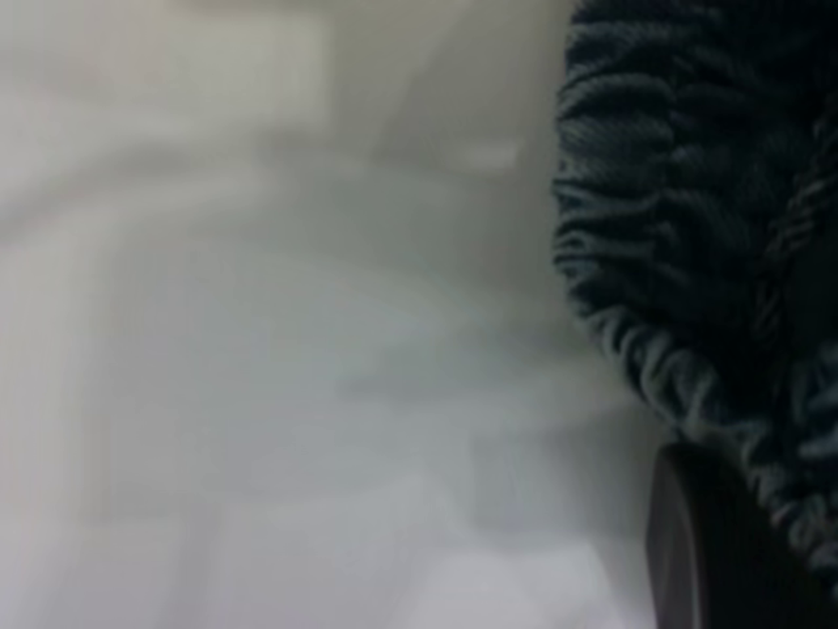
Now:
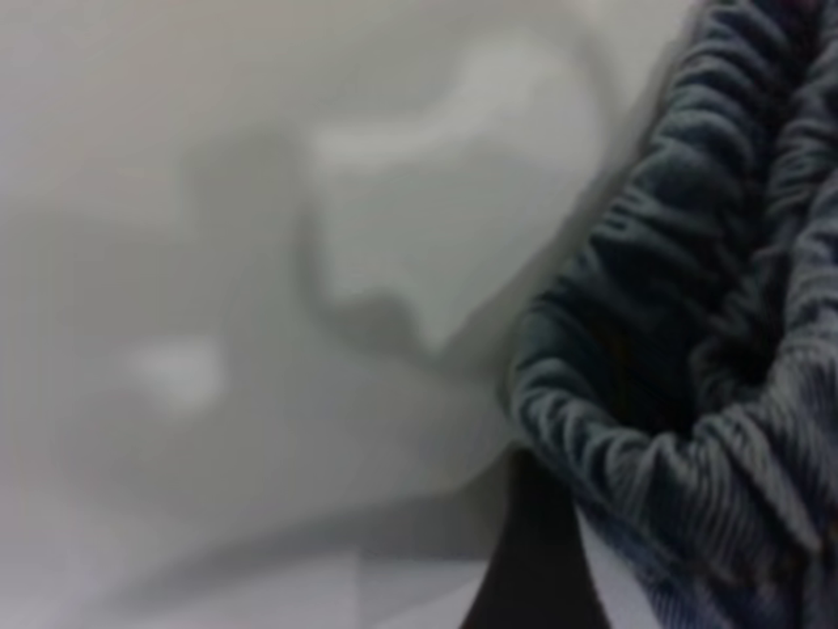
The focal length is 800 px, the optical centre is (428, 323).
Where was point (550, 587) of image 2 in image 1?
on the gripper
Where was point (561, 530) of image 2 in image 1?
on the gripper
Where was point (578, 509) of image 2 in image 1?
on the gripper
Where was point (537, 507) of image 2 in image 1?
on the gripper
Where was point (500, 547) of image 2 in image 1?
on the gripper
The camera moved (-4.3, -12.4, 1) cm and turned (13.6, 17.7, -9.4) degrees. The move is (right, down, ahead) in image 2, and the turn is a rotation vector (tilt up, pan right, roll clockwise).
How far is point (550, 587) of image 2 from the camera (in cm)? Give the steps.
Same point in image 1: it moves with the camera, so can't triangulate
Estimated depth ≈ 8.8 cm
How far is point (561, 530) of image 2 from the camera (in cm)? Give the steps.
Same point in image 1: it moves with the camera, so can't triangulate
Estimated depth ≈ 10.0 cm
